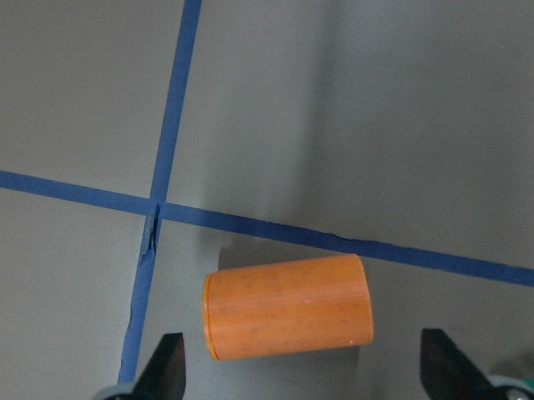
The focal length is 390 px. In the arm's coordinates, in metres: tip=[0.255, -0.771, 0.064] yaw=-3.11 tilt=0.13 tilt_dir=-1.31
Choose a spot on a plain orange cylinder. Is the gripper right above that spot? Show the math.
Plain orange cylinder: at (285, 307)
Going straight down, the gripper lands at: (297, 325)
Error right in the picture: about -0.006 m
Error up in the picture: about 0.008 m
Picture right, in the arm's axes = (cos(yaw), sin(yaw)) = (cos(-3.11), sin(-3.11)) = (-1.000, -0.032)
Picture up, in the arm's axes = (-sin(yaw), cos(yaw)) = (0.032, -1.000)
Move = error right * picture right + error up * picture up = -0.006 * (-1.000, -0.032) + 0.008 * (0.032, -1.000) = (0.006, -0.008) m
New position = tip + move = (0.255, -0.771) + (0.006, -0.008) = (0.261, -0.779) m
Distance to move = sqrt(0.006^2 + (-0.008)^2) = 0.010 m
Lined up (within 0.02 m)? 0.010 < 0.02, so yes
